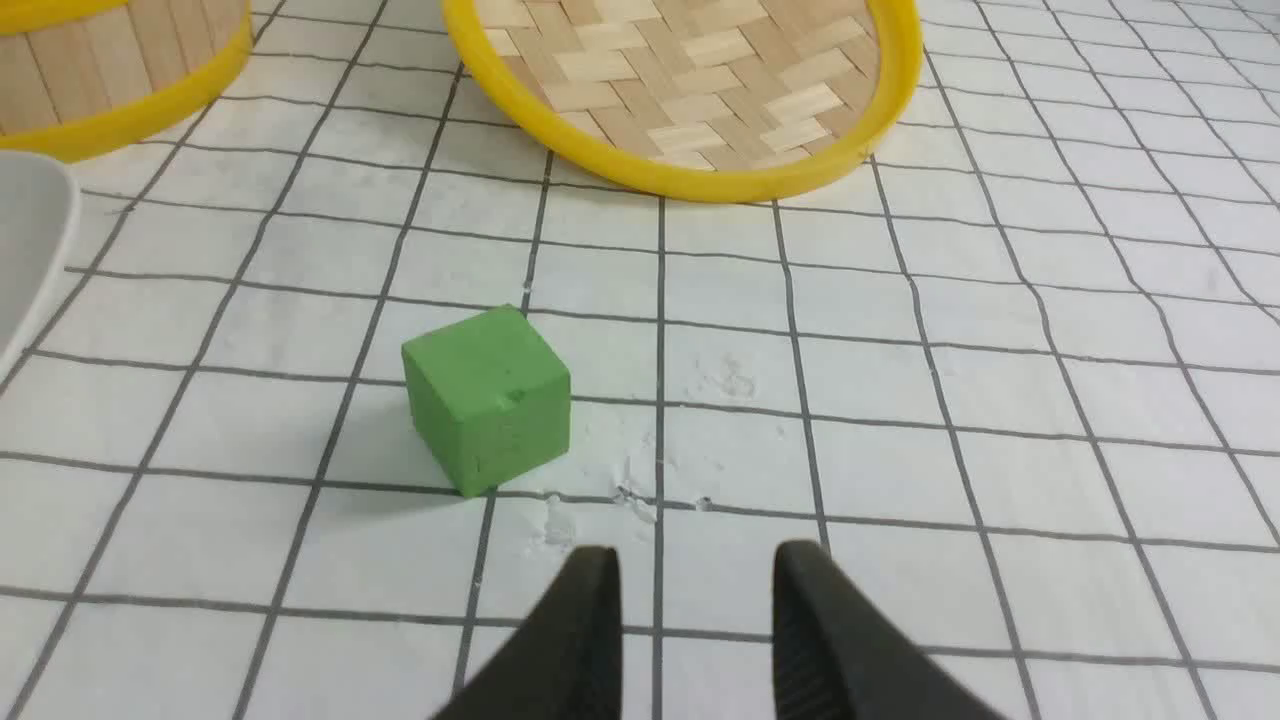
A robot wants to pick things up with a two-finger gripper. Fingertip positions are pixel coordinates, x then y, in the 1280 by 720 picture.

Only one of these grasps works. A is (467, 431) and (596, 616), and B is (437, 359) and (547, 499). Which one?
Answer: B

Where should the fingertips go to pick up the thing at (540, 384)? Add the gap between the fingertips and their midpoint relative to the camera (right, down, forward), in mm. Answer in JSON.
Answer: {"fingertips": [[396, 466], [572, 388]], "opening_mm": 57, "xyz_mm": [-49, 14, 263]}

